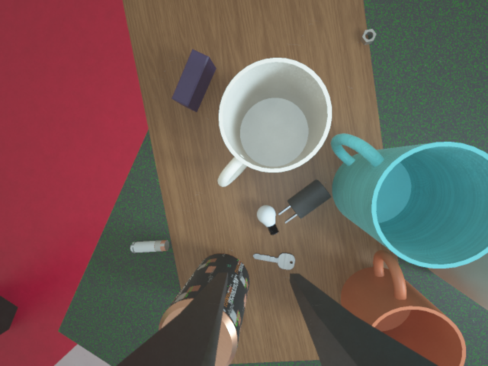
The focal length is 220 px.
Query: Could you work out how far sideways the hand needs to shift to line up with the mug near x=273, y=117? Roughly is fine.
Result: Right: 1 in
Query: Report the horizontal and vertical correction that brings the gripper in line with the bulb. Roughly is fine.
Result: Right: 1 in / up: 1 in
Query: Is the robot's tool lined up with the battery, allowing 2 in of error? Reply YES or NO.
Result: NO
Query: How far forward along the gripper's axis does the surface at x=330, y=181 sit relative to the gripper's fingertips? Roughly is fine.
Result: Roughly 5 in
Query: Compute the left/right, up/down and forward/back components of the move to the can, in the hand frame. Roughly is fine.
Result: Left: 1 in / down: 2 in / forward: 2 in
Query: how far do my fingers have to go to hit the plug, each way
Roughly is fine.
Result: Right: 2 in / up: 2 in / forward: 4 in
Query: How far must I translate sideways so my jaws align with the mug near x=406, y=325? Roughly is fine.
Result: Right: 7 in
